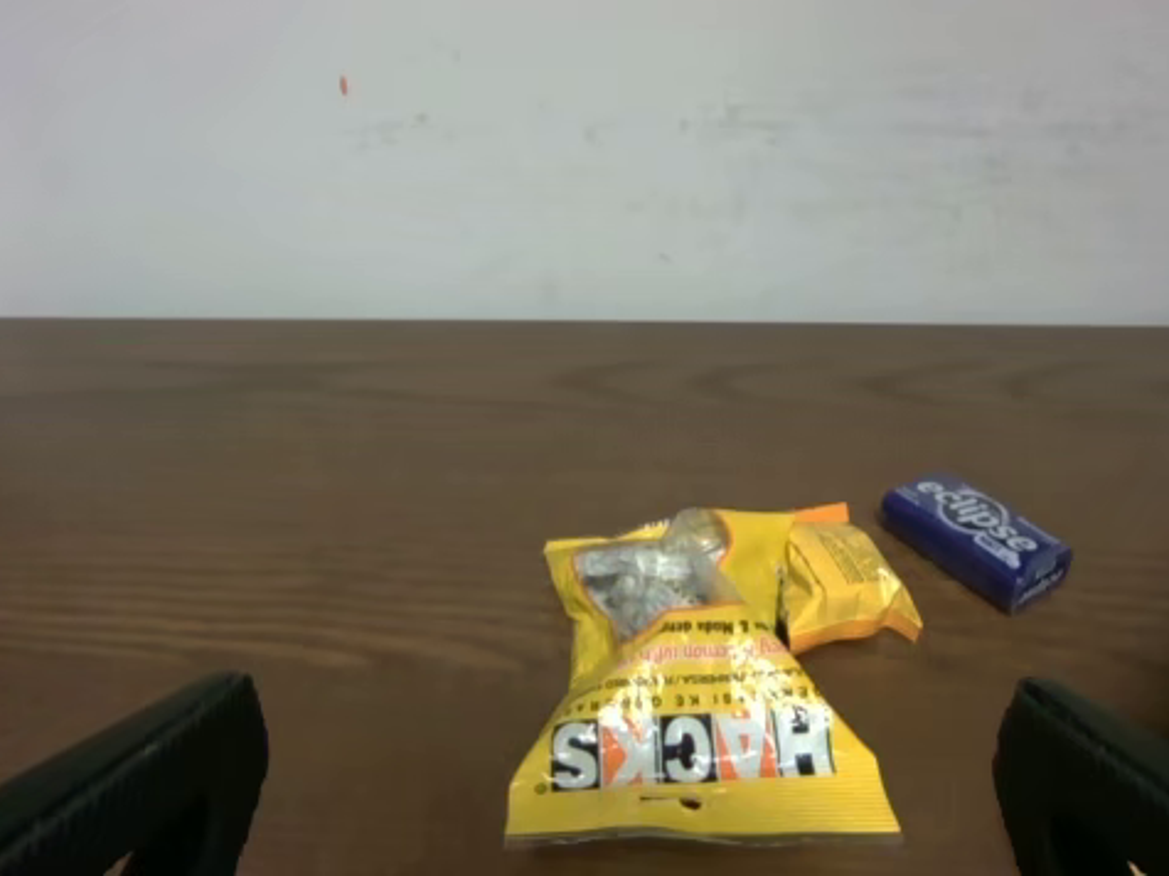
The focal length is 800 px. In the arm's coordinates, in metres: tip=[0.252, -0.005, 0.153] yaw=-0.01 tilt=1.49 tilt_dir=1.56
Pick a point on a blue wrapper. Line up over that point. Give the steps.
Blue wrapper: pixel (948, 520)
Going straight down, the gripper lands: below the image
Offset right in the image ≈ 0.149 m
Offset up in the image ≈ 0.224 m
Image right, in the arm's axes = (cos(yaw), sin(yaw)) = (cos(-0.01), sin(-0.01)) = (1.000, -0.010)
Image up, in the arm's axes = (-sin(yaw), cos(yaw)) = (0.010, 1.000)
Move = offset right * image right + offset up * image up = 0.149 * (1.000, -0.010) + 0.224 * (0.010, 1.000) = (0.151, 0.223) m
Goal = tip + move = (0.252, -0.005) + (0.151, 0.223) = (0.403, 0.218) m
Length of the move = sqrt(0.151^2 + 0.223^2) = 0.269 m
Lined up to begin with (within 0.02 m)? 0.269 >= 0.02, so no
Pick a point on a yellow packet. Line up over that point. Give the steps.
Yellow packet: pixel (845, 594)
Going straight down, the gripper lands: below the image
Offset right in the image ≈ 0.090 m
Offset up in the image ≈ 0.175 m
Image right, in the arm's axes = (cos(yaw), sin(yaw)) = (cos(-0.01), sin(-0.01)) = (1.000, -0.010)
Image up, in the arm's axes = (-sin(yaw), cos(yaw)) = (0.010, 1.000)
Move = offset right * image right + offset up * image up = 0.090 * (1.000, -0.010) + 0.175 * (0.010, 1.000) = (0.092, 0.174) m
Goal = tip + move = (0.252, -0.005) + (0.092, 0.174) = (0.344, 0.169) m
Length of the move = sqrt(0.092^2 + 0.174^2) = 0.197 m
Lined up to begin with (within 0.02 m)? 0.197 >= 0.02, so no
